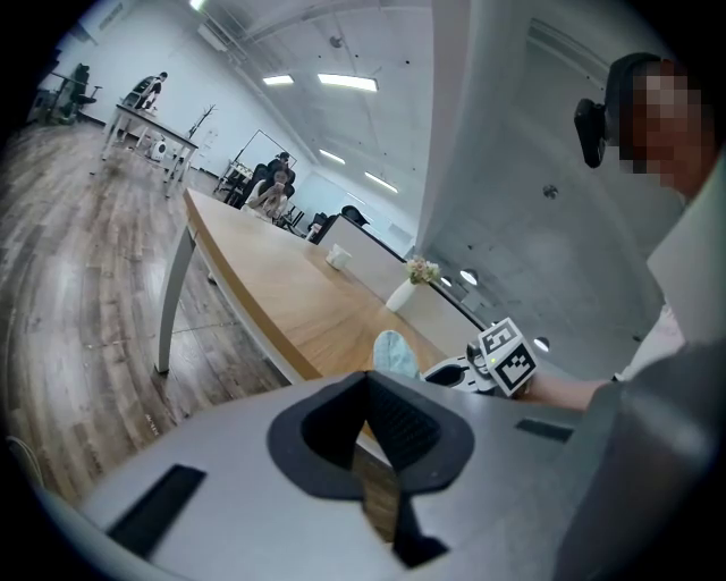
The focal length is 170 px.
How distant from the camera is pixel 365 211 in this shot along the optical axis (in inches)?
201.47

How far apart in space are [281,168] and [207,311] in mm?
1485

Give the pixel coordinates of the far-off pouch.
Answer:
(395,352)

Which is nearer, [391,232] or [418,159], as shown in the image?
[418,159]

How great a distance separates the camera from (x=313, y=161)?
4967 millimetres

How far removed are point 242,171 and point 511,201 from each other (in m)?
4.965

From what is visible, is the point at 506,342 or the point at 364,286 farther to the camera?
the point at 364,286

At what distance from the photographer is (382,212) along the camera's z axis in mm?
5083

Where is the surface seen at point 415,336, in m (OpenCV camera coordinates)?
(0.229, 0.212, 0.730)

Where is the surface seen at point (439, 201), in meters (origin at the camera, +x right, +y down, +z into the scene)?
(1.136, -1.327, 2.304)

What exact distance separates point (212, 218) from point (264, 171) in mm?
1723

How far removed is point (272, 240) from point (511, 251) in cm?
478.8

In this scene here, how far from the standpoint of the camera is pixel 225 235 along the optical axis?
0.262 meters

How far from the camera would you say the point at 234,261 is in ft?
0.739

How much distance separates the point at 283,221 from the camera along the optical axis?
1.662m

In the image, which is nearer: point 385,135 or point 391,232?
point 385,135

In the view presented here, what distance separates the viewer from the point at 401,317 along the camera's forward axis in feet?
2.912

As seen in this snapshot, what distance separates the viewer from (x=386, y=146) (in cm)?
345.8
